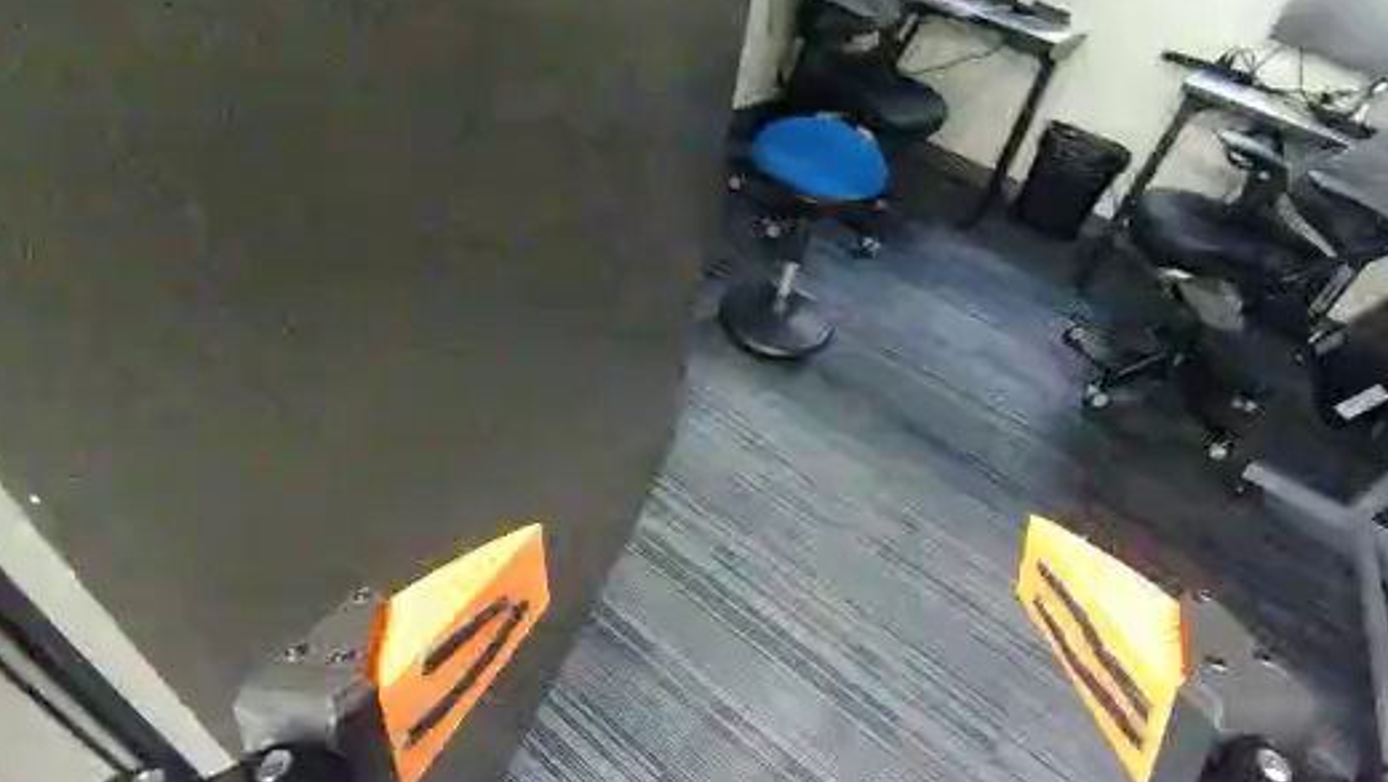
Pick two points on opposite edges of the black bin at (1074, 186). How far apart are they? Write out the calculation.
True span ≈ 31.0 cm
Opposite edges: (1030, 167), (1099, 197)
Apparent span = √((1099 − 1030)² + (197 − 167)²) = 75 px
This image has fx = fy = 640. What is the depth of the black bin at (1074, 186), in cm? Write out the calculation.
Depth = focal length × true span ÷ apparent span = 640 × 31.0 ÷ 75 = 264.5 cm
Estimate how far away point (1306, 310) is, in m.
1.570
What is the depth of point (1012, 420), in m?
1.770
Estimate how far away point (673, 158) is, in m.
0.719
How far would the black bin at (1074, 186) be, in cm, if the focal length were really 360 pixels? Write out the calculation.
Depth = focal length × true span ÷ apparent span = 360 × 31.0 ÷ 75 = 148.8 cm
